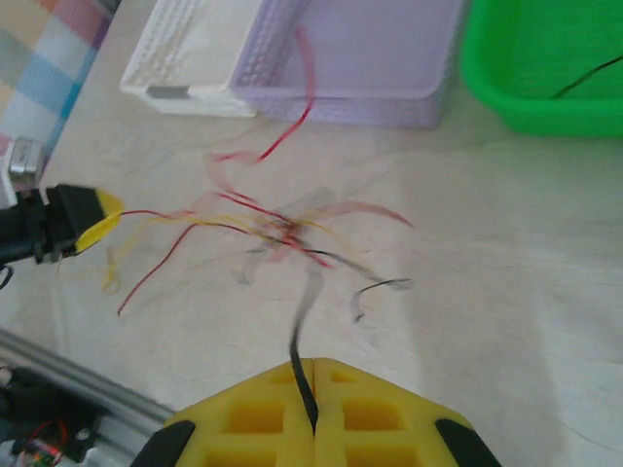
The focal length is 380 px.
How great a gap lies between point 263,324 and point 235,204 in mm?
169

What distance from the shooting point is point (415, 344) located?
0.377 m

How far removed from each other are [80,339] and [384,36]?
1.979 feet

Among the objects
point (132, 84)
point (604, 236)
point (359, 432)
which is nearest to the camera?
point (359, 432)

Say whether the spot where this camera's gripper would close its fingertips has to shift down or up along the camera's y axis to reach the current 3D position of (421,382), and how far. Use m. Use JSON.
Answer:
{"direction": "down", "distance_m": 0.107}

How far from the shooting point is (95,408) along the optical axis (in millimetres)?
500

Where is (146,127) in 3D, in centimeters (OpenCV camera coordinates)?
(-27.1, -18.1, 64.3)

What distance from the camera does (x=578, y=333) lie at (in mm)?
329

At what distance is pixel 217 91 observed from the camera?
48.1cm

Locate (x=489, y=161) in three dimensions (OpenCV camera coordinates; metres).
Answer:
(0.193, -0.077, 0.403)

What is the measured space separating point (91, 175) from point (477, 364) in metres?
0.659

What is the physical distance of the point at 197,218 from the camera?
538 mm

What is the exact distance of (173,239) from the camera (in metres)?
0.543

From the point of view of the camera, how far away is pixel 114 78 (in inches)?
28.66

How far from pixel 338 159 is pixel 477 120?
0.536 ft

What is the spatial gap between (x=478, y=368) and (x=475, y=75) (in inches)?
10.40

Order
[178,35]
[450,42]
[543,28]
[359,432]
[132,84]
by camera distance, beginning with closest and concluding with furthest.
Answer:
[359,432], [450,42], [543,28], [132,84], [178,35]

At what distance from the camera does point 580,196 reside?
14.17 inches

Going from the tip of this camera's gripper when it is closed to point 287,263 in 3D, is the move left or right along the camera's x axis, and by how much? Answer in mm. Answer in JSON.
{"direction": "left", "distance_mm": 25}

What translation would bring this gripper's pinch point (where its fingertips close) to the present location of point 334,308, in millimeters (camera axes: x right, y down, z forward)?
(29, 46, 328)

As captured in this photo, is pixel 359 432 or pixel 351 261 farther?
pixel 351 261

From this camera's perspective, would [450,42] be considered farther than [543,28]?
No

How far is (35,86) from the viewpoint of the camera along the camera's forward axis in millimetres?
746

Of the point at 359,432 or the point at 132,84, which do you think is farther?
the point at 132,84

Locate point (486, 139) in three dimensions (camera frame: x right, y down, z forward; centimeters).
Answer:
(19.4, -10.3, 41.1)

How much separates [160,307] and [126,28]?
60.0 cm

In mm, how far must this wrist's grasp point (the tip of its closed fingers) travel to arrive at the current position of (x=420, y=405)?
31
